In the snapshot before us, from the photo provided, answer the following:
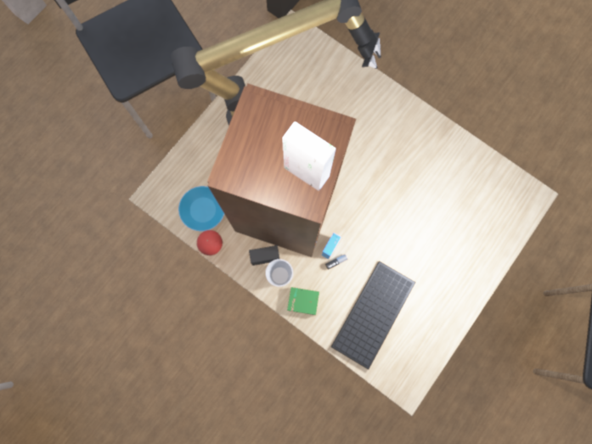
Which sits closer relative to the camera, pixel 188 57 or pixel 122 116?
pixel 188 57

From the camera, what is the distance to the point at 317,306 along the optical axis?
1.533 meters

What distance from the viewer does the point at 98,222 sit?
2565 millimetres

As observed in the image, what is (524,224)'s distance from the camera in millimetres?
1615

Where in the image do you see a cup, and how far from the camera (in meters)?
[279,272], 1.575 meters

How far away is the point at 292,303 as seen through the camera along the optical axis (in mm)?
1534

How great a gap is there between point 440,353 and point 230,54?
3.415 ft

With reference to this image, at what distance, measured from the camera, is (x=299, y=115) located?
1116mm

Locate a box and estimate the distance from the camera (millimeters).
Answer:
(307, 155), 918 millimeters

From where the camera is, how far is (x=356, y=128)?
1.676 metres

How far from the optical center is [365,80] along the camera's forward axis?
1711 millimetres

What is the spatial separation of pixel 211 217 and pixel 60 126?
1497mm

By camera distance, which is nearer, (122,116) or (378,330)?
(378,330)

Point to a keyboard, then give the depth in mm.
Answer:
(373, 315), 1541 mm

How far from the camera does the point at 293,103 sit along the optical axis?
3.676 feet

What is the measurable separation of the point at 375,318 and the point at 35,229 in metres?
1.847

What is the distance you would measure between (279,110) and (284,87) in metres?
0.621

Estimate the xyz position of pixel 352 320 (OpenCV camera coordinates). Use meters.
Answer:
(0.168, 0.295, 1.535)

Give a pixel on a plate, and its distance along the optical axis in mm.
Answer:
(200, 209), 1614 mm

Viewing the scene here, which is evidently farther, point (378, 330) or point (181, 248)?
point (181, 248)

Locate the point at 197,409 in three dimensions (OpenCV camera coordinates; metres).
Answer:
(-0.456, 0.869, 2.390)
